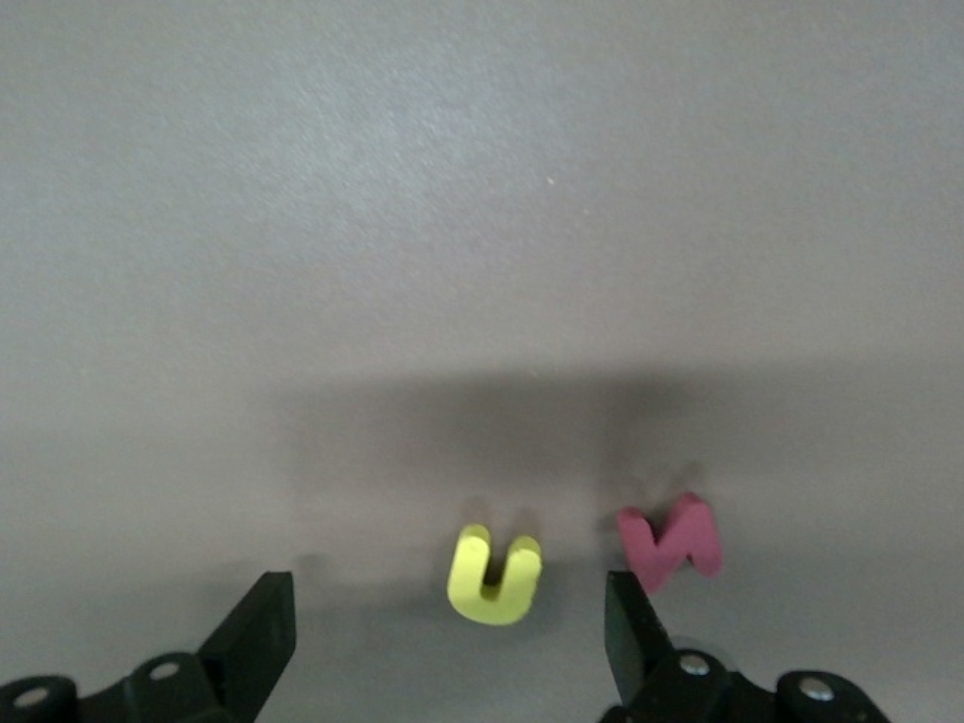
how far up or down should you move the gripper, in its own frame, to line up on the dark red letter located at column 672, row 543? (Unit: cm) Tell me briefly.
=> Approximately 1.6 centimetres up.
